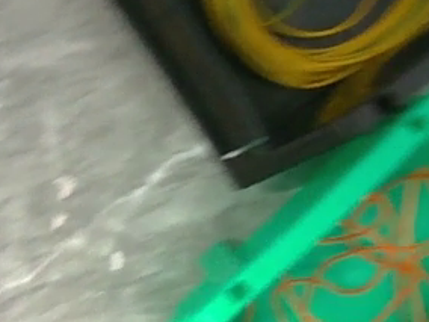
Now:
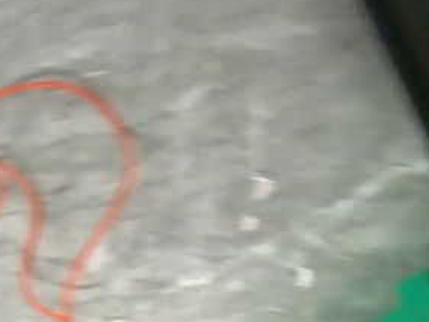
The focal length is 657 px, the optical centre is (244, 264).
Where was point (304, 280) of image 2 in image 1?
[116, 264]
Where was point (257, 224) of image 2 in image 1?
[66, 221]
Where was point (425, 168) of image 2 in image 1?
[200, 151]
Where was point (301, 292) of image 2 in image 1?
[115, 275]
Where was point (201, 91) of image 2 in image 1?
out of view
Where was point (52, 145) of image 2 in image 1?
out of view
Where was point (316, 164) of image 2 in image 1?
[109, 159]
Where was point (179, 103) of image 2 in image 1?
out of view
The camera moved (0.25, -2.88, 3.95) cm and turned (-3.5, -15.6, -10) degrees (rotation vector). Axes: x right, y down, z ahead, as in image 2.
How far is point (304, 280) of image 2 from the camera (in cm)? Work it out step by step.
Match in image 1: (116, 264)
Lens distortion: small
Without the rotation = (116, 264) rotated by (3.5, 15.6, 10) degrees = (301, 218)
Parallax in y = 218 − 280 = -62 px
Pixels from centre = 218 − 264 = -46 px
Depth = (focal length × move down − pixels from centre × move ahead) ÷ parallax = (657 × (-2.88) − (-46) × 3.95) ÷ (-62) = (-1892.16 − (-181.7)) ÷ (-62) = -1710.46 ÷ (-62) = 27.6 cm
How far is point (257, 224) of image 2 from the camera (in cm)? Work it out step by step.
Match in image 1: (66, 221)
Lens distortion: small
Without the rotation = (66, 221) rotated by (3.5, 15.6, 10) degrees = (261, 168)
Parallax in y = 168 − 224 = -56 px
Pixels from centre = 168 − 264 = -96 px
Depth = (focal length × move down − pixels from centre × move ahead) ÷ parallax = (657 × (-2.88) − (-96) × 3.95) ÷ (-56) = (-1892.16 − (-379.2)) ÷ (-56) = -1512.96 ÷ (-56) = 27.0 cm
